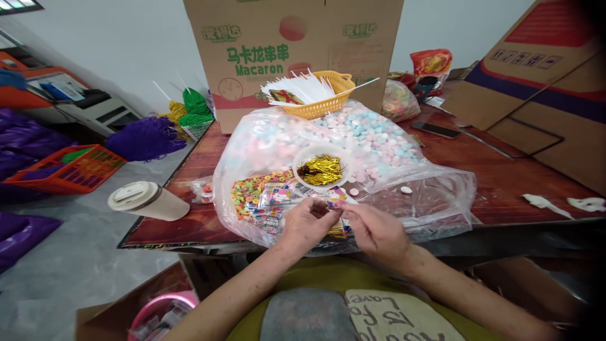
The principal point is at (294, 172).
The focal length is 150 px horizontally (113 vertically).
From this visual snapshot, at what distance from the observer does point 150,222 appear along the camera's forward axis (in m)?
0.424

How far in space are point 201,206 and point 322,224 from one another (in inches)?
14.99

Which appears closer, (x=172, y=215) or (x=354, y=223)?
(x=354, y=223)

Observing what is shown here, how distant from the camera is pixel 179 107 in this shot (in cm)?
161.6

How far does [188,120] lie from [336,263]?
6.613 ft

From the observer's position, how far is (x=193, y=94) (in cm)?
155.1

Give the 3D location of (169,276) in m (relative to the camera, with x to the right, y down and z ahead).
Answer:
(-0.592, 0.658, 0.705)

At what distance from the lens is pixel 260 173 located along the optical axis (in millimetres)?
449

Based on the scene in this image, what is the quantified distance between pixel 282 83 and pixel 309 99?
0.367 feet

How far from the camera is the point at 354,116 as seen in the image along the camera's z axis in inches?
18.72

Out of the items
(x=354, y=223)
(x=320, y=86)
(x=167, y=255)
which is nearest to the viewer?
(x=354, y=223)

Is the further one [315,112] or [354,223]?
[315,112]

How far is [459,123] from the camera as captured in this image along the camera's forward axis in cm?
65.5

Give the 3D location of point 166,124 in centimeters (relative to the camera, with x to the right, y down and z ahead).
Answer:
(-149.6, -74.3, 174.4)

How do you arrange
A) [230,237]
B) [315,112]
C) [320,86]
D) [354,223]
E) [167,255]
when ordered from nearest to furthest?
[354,223] < [230,237] < [315,112] < [320,86] < [167,255]

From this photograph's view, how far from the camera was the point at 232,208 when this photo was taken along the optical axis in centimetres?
29.3

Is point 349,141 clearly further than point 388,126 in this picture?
No

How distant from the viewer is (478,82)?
0.545 metres

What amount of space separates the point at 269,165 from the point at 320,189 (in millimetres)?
181

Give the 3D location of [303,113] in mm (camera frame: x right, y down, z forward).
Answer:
(28, -230, 445)

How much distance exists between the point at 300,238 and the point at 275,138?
14.71 inches

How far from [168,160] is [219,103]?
55.85 inches

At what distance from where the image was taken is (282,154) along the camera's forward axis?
0.458m
